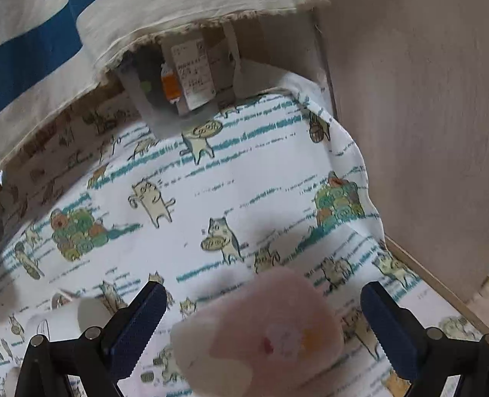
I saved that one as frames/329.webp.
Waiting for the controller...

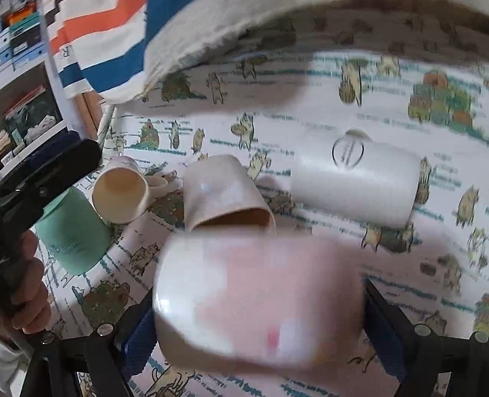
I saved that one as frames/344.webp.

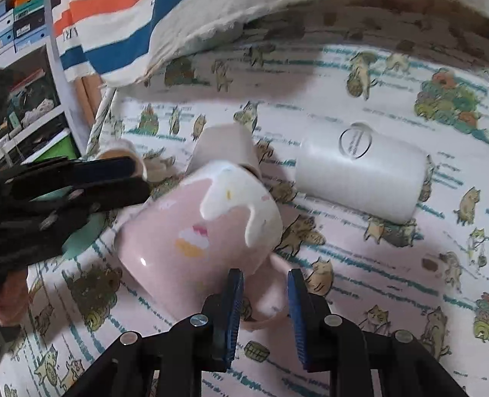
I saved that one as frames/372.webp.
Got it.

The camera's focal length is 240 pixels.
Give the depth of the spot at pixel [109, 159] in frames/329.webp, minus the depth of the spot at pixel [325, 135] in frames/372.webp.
4.3 cm
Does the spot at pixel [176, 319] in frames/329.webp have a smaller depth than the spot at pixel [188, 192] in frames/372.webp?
no
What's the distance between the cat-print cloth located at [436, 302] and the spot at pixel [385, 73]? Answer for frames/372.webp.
22.0 cm
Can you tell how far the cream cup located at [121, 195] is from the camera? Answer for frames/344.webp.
32.4 cm
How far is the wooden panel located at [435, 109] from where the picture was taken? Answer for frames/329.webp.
11.2 cm
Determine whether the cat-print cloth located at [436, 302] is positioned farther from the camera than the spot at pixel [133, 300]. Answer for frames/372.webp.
no
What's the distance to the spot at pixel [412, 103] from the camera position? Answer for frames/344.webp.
17.9 cm
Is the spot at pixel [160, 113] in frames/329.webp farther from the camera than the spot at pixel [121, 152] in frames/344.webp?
no
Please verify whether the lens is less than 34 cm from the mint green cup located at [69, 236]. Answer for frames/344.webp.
yes
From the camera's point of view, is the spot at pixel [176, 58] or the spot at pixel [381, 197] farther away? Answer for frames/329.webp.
the spot at pixel [381, 197]
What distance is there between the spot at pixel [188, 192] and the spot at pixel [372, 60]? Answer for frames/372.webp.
22.1 cm
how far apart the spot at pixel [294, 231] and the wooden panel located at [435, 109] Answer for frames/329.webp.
18.6 cm
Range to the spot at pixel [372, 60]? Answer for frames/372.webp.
18.5 cm
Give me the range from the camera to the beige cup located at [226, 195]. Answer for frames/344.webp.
17.5 cm
